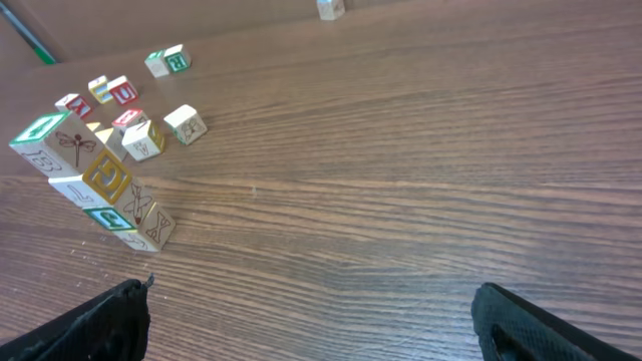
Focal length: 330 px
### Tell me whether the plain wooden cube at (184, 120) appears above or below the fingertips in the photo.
above

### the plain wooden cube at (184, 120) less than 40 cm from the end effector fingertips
yes

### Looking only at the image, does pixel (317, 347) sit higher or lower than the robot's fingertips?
lower

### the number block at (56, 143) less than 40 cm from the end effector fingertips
yes

